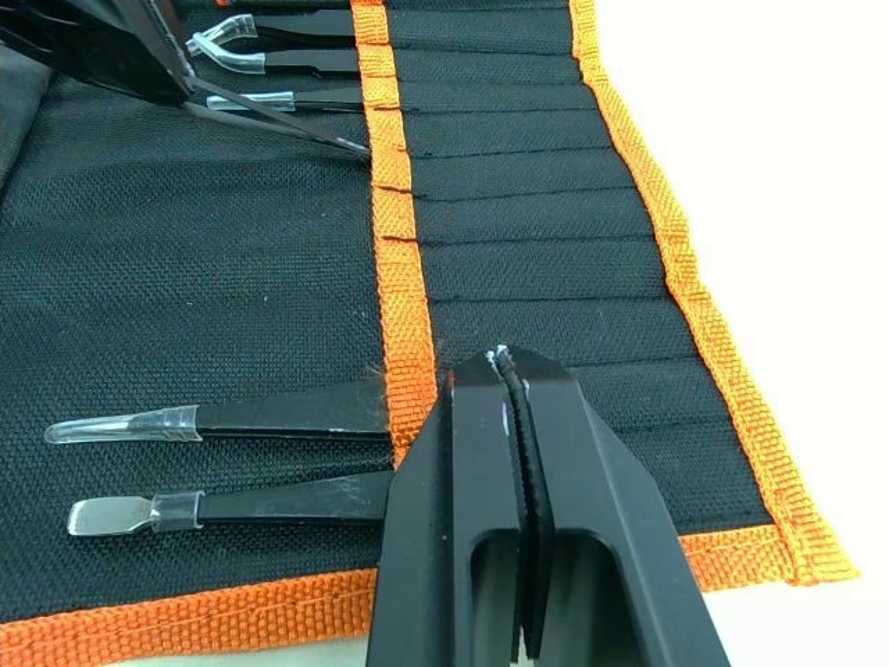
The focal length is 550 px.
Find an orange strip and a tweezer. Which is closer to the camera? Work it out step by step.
Orange strip: at (810, 548), depth ≈ 9.6 cm
Tweezer: at (322, 61), depth ≈ 16.5 cm
Depths: 9.6 < 16.5
Closer to the camera: orange strip
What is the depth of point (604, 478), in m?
0.063
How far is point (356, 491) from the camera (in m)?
0.097
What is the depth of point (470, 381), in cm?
7.9
